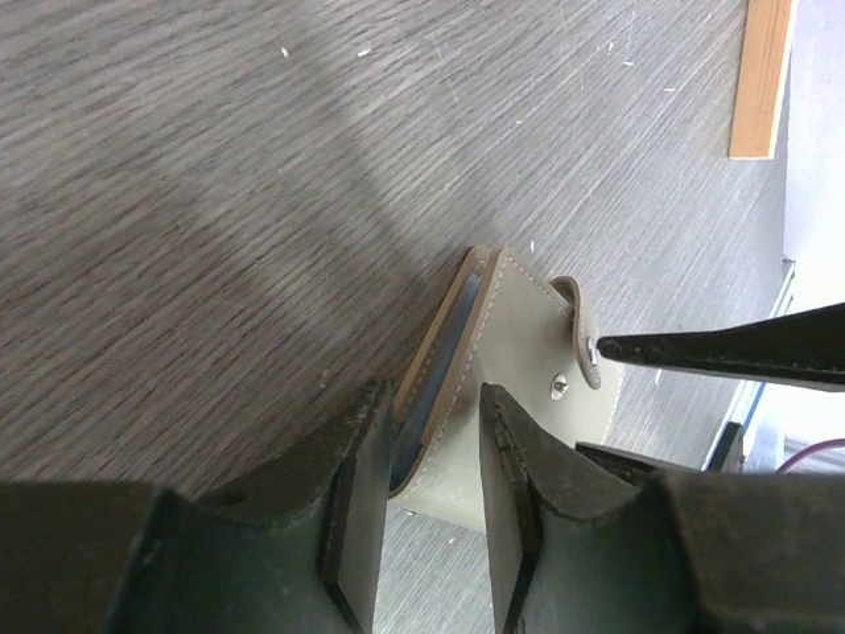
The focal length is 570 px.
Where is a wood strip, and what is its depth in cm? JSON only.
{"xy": [755, 79], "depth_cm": 33.5}
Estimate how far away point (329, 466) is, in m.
0.086
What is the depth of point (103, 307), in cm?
9.7
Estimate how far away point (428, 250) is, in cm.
15.7
